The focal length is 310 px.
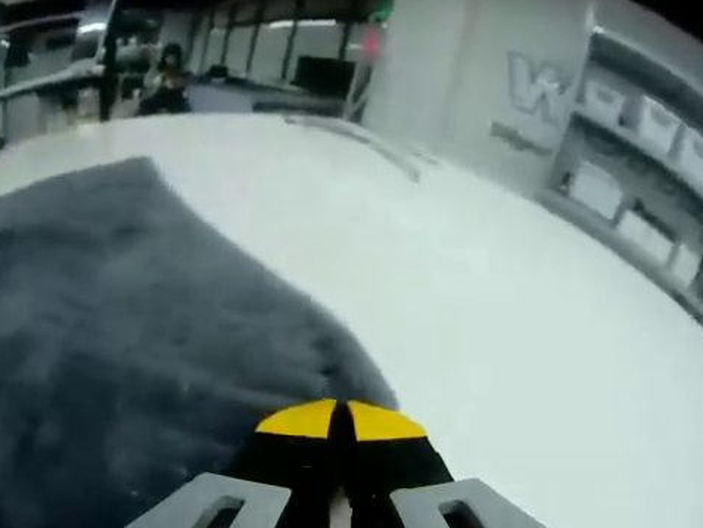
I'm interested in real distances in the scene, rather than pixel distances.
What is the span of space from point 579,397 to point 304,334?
202mm

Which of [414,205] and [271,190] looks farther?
[414,205]

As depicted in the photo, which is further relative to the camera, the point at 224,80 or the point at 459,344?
the point at 224,80

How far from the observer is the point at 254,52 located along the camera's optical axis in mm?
3950

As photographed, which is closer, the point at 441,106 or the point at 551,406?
the point at 551,406

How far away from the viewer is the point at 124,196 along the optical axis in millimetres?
204

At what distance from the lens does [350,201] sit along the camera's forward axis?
0.35 m

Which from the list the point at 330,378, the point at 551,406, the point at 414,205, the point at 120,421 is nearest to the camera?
the point at 120,421

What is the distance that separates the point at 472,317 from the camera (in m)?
0.22

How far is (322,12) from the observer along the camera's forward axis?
124.16 inches

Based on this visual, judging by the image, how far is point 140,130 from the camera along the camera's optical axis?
17.58 inches

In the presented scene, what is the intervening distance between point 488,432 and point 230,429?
0.410 ft

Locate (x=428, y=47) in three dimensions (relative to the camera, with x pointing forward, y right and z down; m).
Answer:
(2.051, 0.655, -1.744)

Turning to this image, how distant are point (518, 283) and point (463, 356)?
0.503ft

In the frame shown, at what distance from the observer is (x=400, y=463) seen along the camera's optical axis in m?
0.07

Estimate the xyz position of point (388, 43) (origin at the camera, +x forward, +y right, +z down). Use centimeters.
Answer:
(219.0, 35.0, -188.3)

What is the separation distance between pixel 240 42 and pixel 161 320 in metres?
5.65

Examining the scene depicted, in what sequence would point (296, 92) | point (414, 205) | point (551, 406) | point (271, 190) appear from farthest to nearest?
point (296, 92) → point (414, 205) → point (271, 190) → point (551, 406)

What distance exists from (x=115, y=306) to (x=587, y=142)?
8.609 ft

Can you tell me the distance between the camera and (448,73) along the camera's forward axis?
2.06m

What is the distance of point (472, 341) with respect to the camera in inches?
7.73

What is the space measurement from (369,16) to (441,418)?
4.06 metres

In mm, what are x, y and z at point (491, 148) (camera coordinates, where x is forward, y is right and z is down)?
(2196, 1126, -908)
